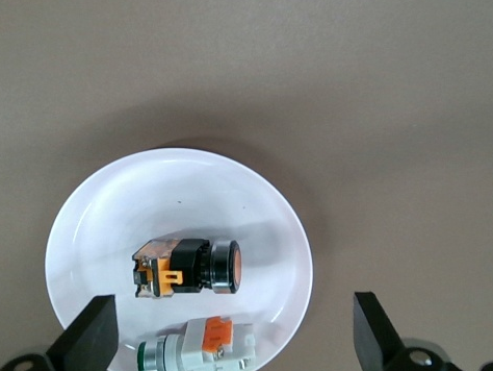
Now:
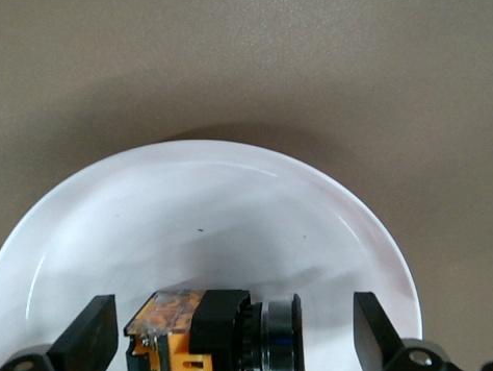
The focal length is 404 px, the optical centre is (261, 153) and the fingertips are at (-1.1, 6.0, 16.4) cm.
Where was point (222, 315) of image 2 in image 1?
[189, 250]
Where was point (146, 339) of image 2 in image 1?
[144, 262]
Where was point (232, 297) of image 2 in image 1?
[196, 242]
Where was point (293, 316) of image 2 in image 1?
[230, 252]
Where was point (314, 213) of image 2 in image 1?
[249, 192]
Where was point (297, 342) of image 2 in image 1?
[232, 267]
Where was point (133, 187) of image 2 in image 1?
[138, 174]
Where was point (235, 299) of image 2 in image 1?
[198, 243]
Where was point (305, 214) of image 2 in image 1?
[243, 193]
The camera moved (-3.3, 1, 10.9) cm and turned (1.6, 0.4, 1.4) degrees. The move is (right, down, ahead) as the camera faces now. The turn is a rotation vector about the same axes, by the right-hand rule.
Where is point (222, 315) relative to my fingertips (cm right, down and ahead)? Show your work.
In image 1: (189, 250)
Lens distortion: small
Without the rotation = (189, 250) rotated by (-1.6, -0.4, -1.4) degrees = (188, 264)
Disparity in y = 264 − 315 = -51 px
Pixels from centre = 264 − 153 = 111 px
Depth = (focal length × move down − pixels from centre × move ahead) / disparity = (404 × 1 − 111 × 10.9) / (-51) = (404 − 1209.9) / (-51) = -805.9 / (-51) = 15.8 cm
Right of the camera = (x − centre x) × depth / focal length = (222 − 261) × 15.8 / 404 = -1.5 cm
Down from the camera = (y − centre y) × depth / focal length = (315 − 153) × 15.8 / 404 = 6.3 cm
From the fingertips = (right, down, depth) − fingertips = (-1.5, 6.3, 15.8) − (-1.1, 6.0, 16.4) = (-0.4, 0.3, -0.6) cm
Would the fingertips close on that exact spot? yes
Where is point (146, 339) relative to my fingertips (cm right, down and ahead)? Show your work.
In image 1: (144, 262)
Lens distortion: small
Without the rotation = (144, 262) rotated by (-1.6, -0.4, -1.4) degrees = (143, 277)
Disparity in y = 277 − 339 = -62 px
Pixels from centre = 277 − 153 = 124 px
Depth = (focal length × move down − pixels from centre × move ahead) / disparity = (404 × 1 − 124 × 10.9) / (-62) = (404 − 1351.6) / (-62) = -947.6 / (-62) = 15.3 cm
Right of the camera = (x − centre x) × depth / focal length = (146 − 261) × 15.3 / 404 = -4.4 cm
Down from the camera = (y − centre y) × depth / focal length = (339 − 153) × 15.3 / 404 = 7.0 cm
From the fingertips = (right, down, depth) − fingertips = (-4.4, 7.0, 15.3) − (-1.1, 6.0, 16.4) = (-3.3, 1.0, -1.1) cm
Would the fingertips close on that exact spot? maybe
